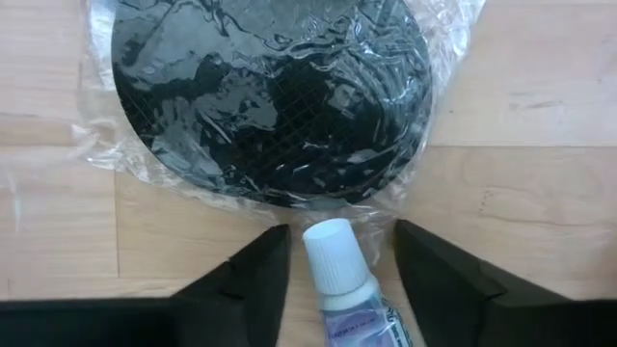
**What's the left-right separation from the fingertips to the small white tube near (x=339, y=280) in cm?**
left: 0.2

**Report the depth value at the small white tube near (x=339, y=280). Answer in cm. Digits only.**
8.7

